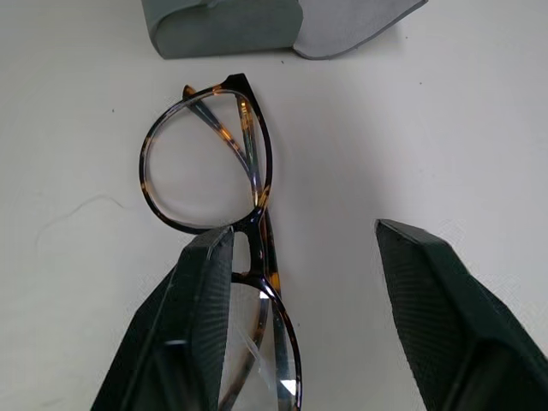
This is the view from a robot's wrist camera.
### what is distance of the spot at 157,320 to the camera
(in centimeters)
6.3

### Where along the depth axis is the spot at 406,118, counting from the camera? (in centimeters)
17.9

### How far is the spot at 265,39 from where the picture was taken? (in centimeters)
15.0

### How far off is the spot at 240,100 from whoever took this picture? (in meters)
0.148

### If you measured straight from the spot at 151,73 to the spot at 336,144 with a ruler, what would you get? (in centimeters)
8.8

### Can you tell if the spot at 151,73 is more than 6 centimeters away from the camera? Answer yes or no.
yes

